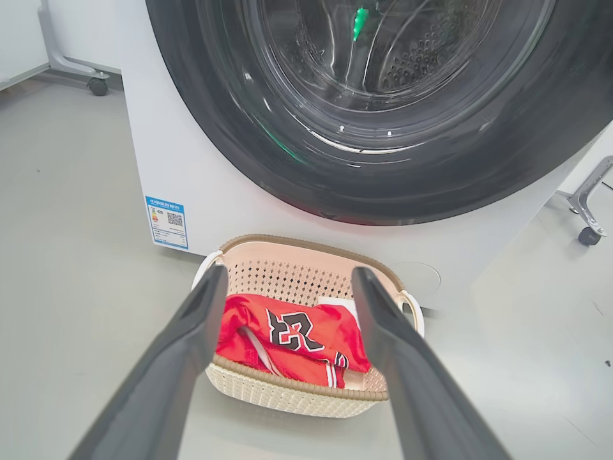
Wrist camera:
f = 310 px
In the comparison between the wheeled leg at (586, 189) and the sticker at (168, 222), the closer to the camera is the sticker.
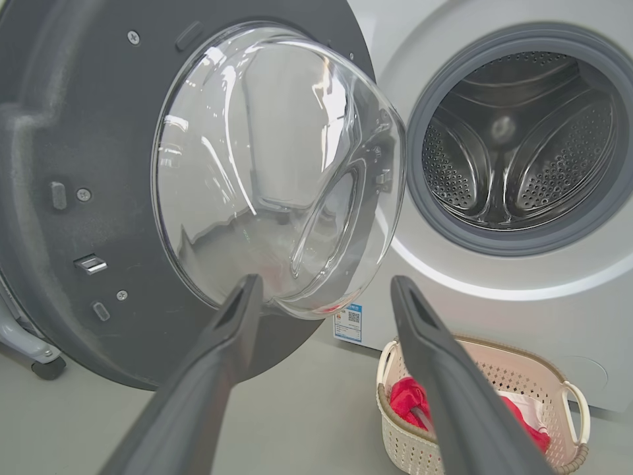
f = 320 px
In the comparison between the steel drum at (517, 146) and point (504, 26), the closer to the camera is point (504, 26).
